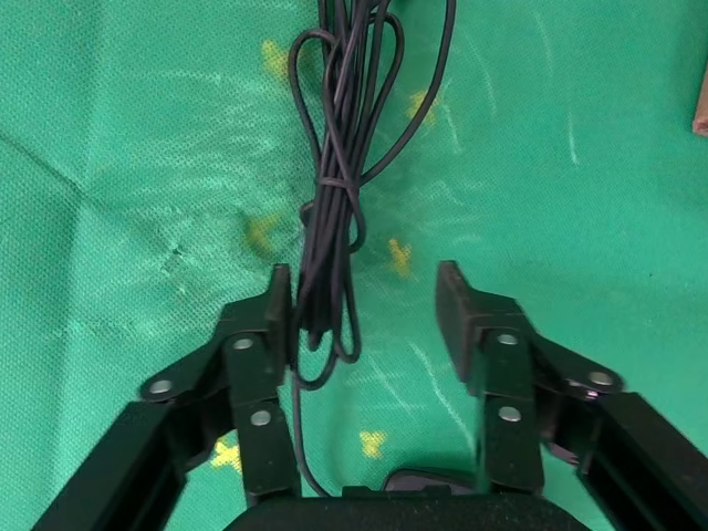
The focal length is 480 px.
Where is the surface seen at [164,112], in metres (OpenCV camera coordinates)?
(-0.057, -0.046, 0.143)

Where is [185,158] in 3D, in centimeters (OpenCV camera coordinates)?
(-5.2, -3.3, 14.7)

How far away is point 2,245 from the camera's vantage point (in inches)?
5.28

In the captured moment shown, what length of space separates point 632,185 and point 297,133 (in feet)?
0.484

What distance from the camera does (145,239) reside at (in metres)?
0.146

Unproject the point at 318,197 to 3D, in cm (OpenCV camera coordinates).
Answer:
(-1.1, -2.1, 14.8)

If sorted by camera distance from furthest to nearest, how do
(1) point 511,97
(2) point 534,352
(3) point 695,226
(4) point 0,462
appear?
(3) point 695,226
(1) point 511,97
(4) point 0,462
(2) point 534,352

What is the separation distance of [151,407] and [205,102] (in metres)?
0.095

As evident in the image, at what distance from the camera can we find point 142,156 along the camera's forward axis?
0.143 m

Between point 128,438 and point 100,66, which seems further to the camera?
point 100,66

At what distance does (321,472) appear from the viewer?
179 millimetres

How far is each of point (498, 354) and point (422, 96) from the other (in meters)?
0.099

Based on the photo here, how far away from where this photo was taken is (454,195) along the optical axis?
18.1 cm

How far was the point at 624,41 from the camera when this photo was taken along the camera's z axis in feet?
0.645

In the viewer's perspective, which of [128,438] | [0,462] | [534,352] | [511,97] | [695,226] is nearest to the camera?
[128,438]

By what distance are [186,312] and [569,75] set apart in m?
0.168

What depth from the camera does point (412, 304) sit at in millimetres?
182

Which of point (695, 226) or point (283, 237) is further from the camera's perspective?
point (695, 226)

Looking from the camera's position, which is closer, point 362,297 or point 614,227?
point 362,297

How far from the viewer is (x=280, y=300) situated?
131 millimetres

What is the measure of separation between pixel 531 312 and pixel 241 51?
0.483 feet

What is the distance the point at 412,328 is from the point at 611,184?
106 mm

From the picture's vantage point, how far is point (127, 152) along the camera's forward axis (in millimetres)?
141
